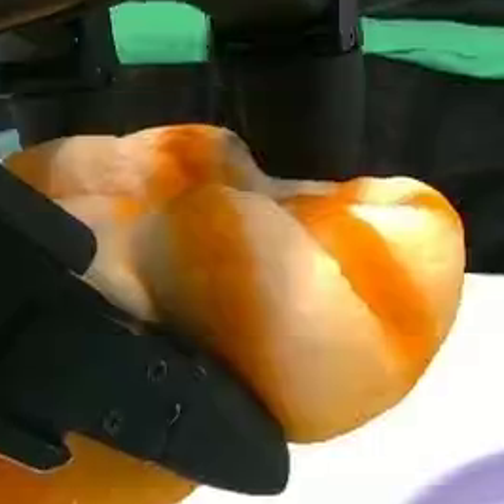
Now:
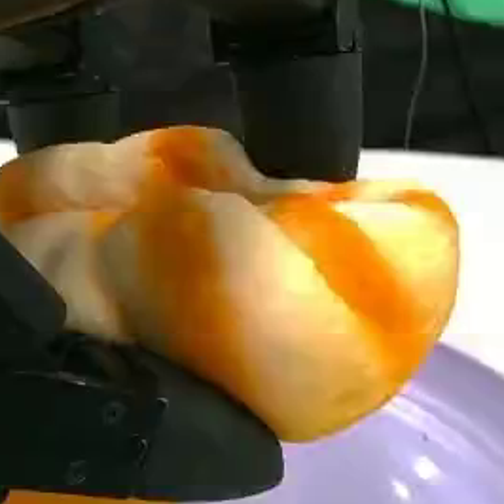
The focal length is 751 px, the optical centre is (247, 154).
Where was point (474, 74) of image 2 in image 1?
out of view
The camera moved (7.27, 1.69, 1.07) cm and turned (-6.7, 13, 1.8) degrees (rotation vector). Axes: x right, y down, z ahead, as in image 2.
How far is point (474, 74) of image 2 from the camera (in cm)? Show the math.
In image 1: out of view, so can't triangulate
Depth by eye ≈ 71.0 cm
